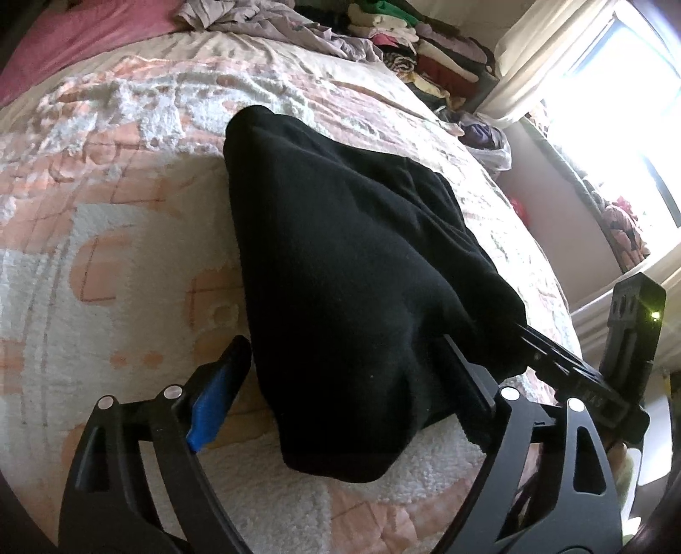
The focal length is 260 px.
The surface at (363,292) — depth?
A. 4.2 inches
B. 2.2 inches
A

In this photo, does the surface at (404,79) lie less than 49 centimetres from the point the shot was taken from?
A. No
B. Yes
A

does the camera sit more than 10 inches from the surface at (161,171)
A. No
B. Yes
A

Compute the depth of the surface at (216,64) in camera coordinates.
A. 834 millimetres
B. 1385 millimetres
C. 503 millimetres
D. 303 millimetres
D

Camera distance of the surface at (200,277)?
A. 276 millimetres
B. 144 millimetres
B

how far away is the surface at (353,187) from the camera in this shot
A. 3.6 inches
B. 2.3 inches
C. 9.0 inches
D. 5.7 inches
D

